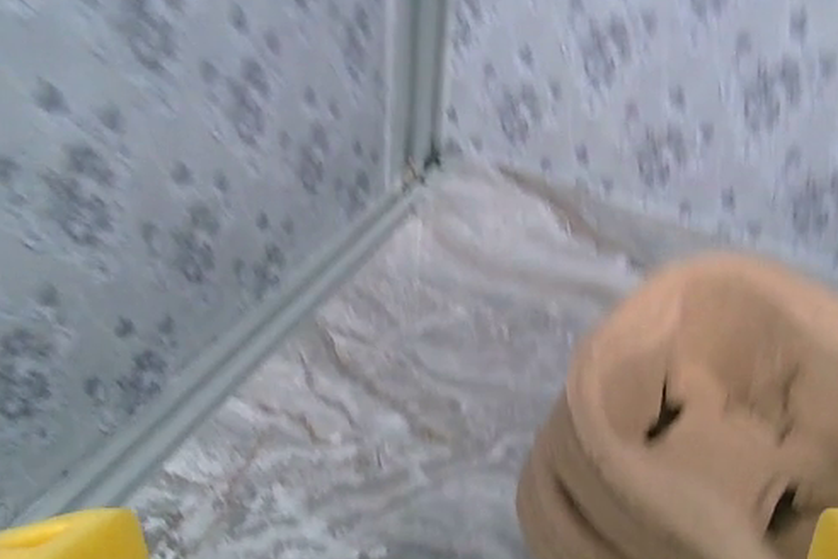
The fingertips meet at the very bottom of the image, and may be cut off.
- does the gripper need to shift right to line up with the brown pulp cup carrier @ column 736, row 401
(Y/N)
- Y
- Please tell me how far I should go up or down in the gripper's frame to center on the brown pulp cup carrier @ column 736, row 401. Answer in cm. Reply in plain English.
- Go 6.4 centimetres down.
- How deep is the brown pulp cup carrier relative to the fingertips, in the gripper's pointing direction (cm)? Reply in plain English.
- 12.9 centimetres or so.
